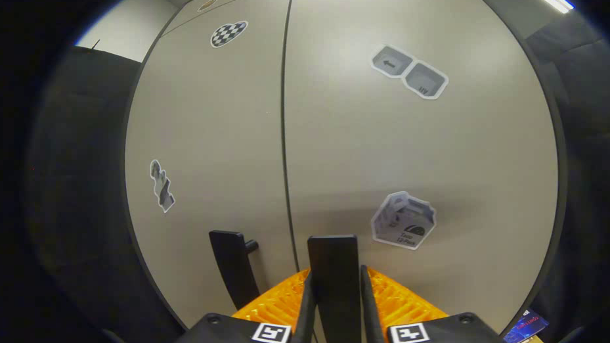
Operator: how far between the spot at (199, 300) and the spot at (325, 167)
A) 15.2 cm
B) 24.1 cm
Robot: B) 24.1 cm
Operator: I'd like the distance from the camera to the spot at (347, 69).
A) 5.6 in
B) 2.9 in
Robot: A) 5.6 in
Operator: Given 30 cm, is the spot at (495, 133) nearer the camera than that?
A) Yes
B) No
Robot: A) Yes
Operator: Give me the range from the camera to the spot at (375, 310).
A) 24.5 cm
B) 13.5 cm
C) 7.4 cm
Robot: C) 7.4 cm
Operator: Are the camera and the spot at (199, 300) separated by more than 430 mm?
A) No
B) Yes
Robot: A) No
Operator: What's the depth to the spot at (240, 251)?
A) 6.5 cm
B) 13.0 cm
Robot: B) 13.0 cm
